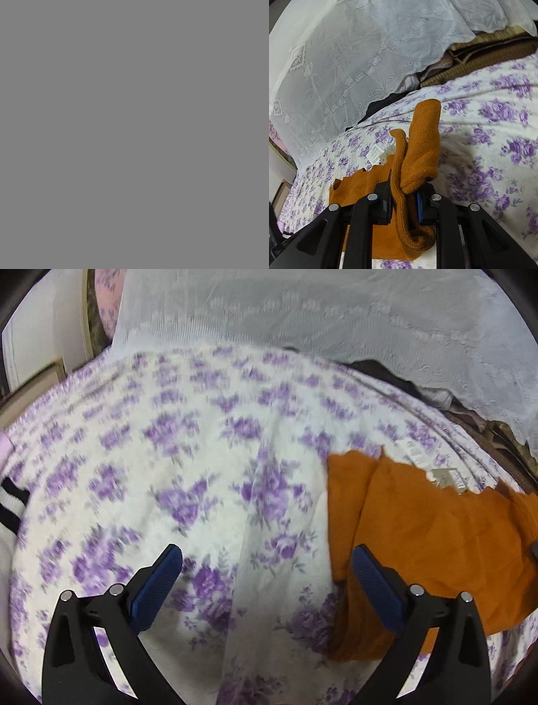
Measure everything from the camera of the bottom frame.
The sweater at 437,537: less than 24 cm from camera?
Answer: yes
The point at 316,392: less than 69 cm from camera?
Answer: yes
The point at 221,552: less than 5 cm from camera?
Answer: no
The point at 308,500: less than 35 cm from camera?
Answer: yes
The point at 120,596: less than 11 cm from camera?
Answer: yes
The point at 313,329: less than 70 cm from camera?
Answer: yes
